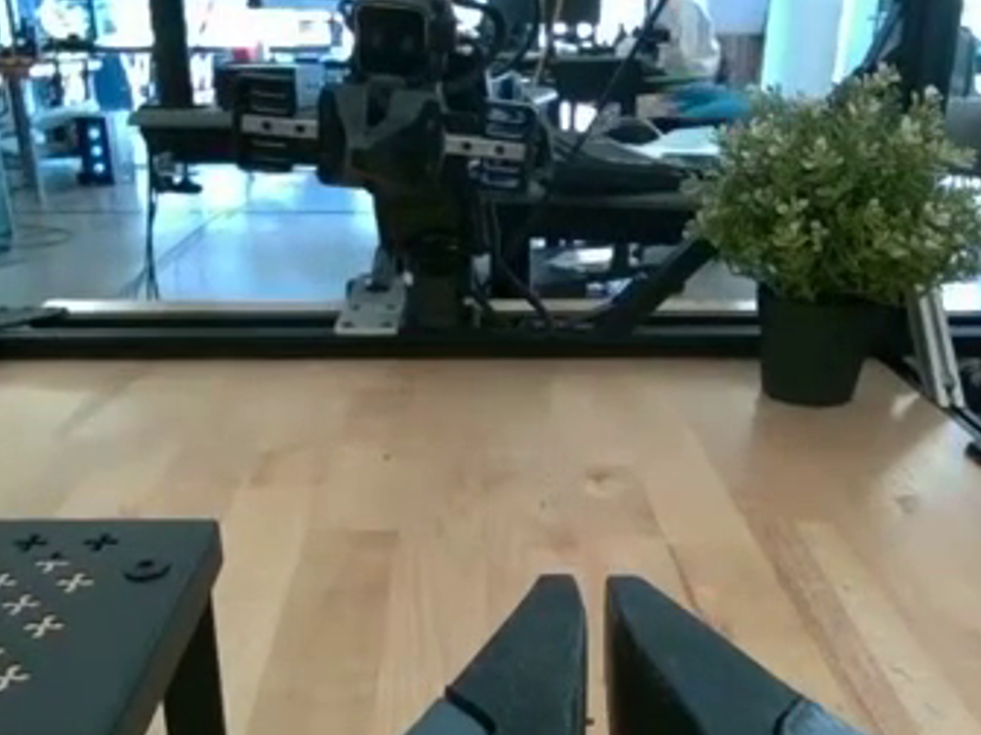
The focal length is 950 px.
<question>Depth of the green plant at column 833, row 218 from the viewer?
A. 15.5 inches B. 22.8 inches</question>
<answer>B</answer>
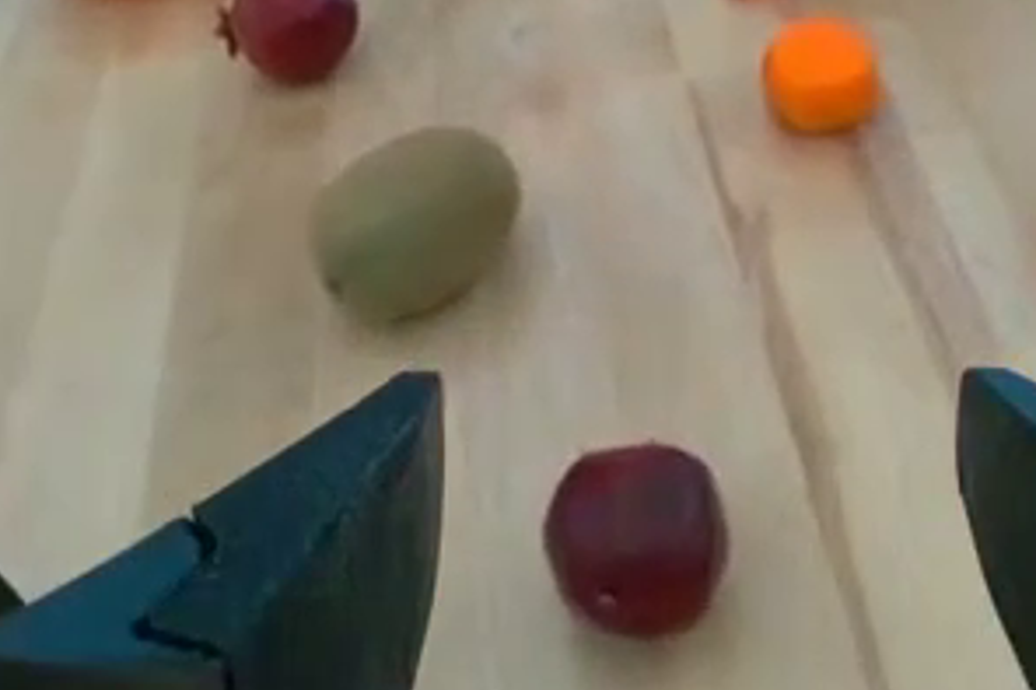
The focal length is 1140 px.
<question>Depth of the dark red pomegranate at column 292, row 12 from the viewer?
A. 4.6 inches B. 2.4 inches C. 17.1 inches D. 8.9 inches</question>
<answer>C</answer>
